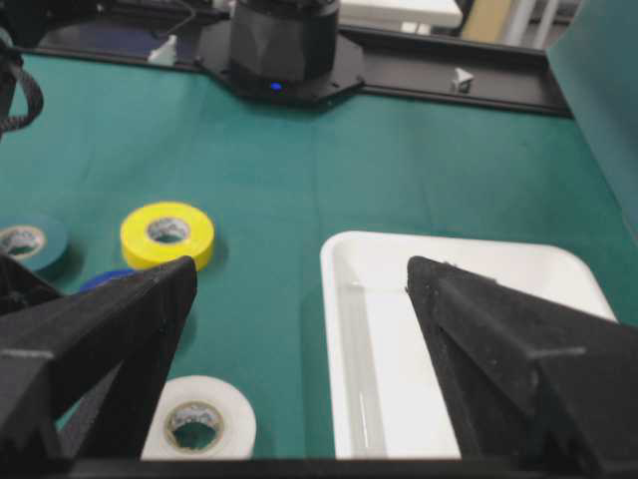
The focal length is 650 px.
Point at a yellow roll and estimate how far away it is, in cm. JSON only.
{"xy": [160, 232], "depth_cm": 52.7}
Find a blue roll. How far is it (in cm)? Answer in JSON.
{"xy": [34, 239], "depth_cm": 49.5}
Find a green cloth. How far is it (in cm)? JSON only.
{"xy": [125, 139], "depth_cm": 63.8}
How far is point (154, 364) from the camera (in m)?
0.130
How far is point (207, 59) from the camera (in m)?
0.751
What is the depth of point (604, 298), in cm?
50.0
